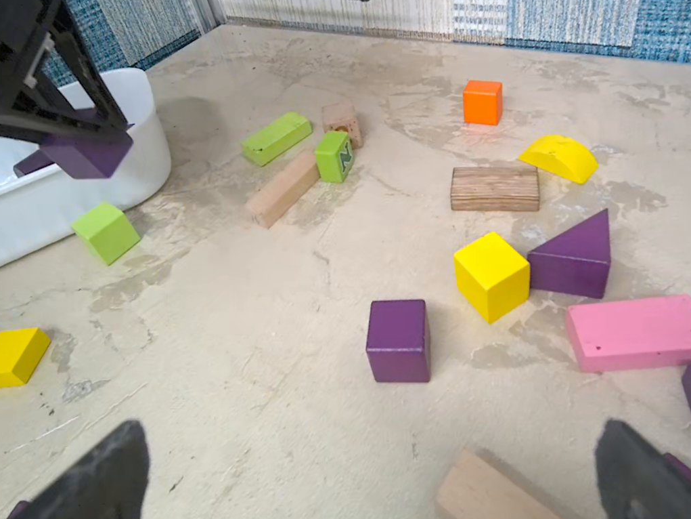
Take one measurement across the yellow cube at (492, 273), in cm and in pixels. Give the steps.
Real size ~ 4.1 cm
Opposite edges: (472, 243), (514, 307)
Size in pixels = sqrt((514 - 472)**2 + (307 - 243)**2) = 77 px
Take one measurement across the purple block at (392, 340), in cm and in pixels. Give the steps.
Real size ~ 3.1 cm
Opposite edges: (366, 341), (428, 340)
Size in pixels = sqrt((428 - 366)**2 + (341 - 340)**2) = 62 px
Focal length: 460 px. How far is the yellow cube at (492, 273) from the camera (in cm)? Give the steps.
Distance from the camera = focal length * real size / size in pixels = 460 * 4.1 / 77 = 24.5 cm
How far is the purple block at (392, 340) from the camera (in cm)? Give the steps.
Distance from the camera = focal length * real size / size in pixels = 460 * 3.1 / 62 = 23.0 cm
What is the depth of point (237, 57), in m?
0.619
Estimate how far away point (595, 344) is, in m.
0.225
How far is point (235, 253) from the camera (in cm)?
34.0
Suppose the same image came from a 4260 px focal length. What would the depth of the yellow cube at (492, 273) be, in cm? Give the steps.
Distance from the camera = focal length * real size / size in pixels = 4260 * 4.1 / 77 = 226.8 cm
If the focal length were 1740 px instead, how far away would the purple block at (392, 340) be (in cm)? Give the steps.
Distance from the camera = focal length * real size / size in pixels = 1740 * 3.1 / 62 = 87.0 cm
